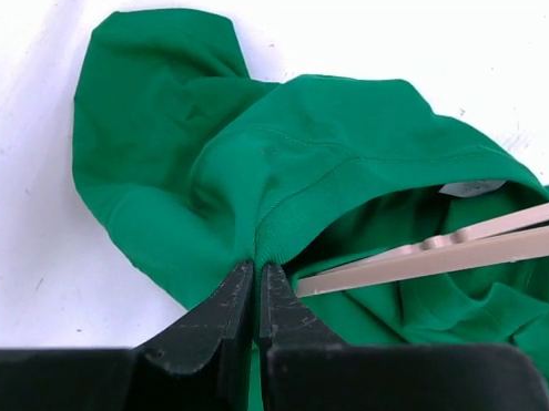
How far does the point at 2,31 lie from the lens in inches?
12.36

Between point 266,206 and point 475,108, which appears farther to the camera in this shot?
point 475,108

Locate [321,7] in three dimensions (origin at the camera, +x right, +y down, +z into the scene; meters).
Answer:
(0.031, -0.131, 0.291)

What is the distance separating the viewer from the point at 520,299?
21.1cm

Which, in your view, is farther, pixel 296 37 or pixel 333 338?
pixel 296 37

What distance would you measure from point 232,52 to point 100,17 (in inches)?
4.08

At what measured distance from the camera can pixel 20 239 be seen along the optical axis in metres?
0.317

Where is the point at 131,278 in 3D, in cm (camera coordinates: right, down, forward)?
(-10.2, 5.3, 30.8)

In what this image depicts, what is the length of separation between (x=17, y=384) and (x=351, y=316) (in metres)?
0.210

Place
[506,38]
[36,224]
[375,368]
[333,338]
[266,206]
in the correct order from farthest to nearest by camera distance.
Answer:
[36,224]
[506,38]
[266,206]
[333,338]
[375,368]

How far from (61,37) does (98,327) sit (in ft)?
0.687

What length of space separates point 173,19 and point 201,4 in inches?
1.14

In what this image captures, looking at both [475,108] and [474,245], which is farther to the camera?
[475,108]

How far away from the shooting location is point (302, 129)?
0.653ft

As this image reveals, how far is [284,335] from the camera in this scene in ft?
0.270

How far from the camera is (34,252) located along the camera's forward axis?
316 millimetres

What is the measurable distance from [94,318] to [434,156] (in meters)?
0.255

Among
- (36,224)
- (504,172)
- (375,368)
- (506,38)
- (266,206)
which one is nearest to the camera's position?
(375,368)

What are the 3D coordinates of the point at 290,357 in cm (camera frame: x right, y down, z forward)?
(0.1, 1.2, 3.4)

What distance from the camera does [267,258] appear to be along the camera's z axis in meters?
0.140

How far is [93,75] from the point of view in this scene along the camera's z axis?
11.06 inches

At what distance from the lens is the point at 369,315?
0.228 m

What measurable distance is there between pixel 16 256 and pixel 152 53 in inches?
7.09
